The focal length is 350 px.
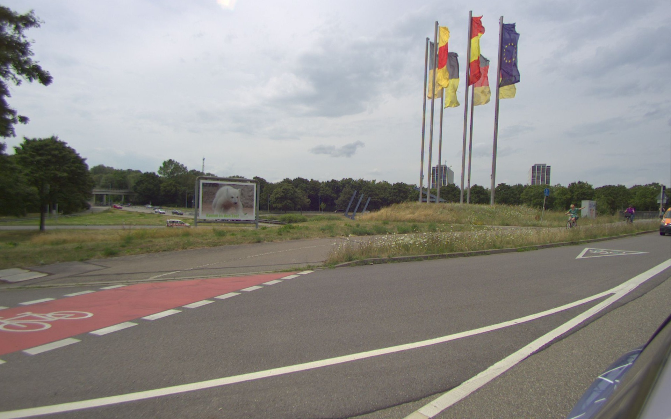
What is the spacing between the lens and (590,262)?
392 inches

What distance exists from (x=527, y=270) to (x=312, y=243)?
7423 millimetres

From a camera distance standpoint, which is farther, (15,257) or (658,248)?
(658,248)

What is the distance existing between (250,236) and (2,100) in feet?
35.4

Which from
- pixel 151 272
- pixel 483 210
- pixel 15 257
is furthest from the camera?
pixel 483 210

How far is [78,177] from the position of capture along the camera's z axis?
51.2 meters

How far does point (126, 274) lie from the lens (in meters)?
8.60

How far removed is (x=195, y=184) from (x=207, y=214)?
415 cm

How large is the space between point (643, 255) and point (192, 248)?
595 inches

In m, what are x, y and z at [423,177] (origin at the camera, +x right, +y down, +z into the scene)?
(10.69, -3.11, 40.20)

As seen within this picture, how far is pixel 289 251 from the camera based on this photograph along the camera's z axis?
1191cm

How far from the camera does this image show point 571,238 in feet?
51.3

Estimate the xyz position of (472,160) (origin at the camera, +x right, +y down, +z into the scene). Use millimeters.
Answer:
(14388, -4404, 35366)

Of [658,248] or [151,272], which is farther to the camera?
[658,248]

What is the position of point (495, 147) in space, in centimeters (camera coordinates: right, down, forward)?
(1671, -566, 3535)

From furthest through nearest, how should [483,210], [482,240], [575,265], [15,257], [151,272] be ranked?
[483,210] > [482,240] > [15,257] > [575,265] > [151,272]

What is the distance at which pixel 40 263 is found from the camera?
9495 millimetres

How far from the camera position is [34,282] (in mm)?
7826

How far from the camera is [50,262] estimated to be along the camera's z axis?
31.9 feet

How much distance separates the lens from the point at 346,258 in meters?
10.2

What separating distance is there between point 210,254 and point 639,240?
1959cm

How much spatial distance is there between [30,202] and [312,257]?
51703 millimetres
